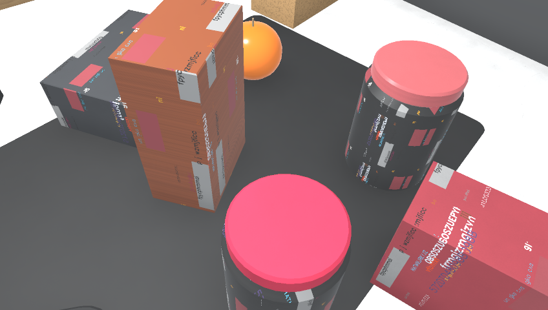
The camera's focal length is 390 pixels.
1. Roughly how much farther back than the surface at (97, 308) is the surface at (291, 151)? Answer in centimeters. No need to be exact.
It's 13cm farther away.
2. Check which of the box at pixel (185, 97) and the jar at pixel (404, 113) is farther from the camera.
It's the jar.
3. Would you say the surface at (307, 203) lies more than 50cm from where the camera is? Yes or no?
No.
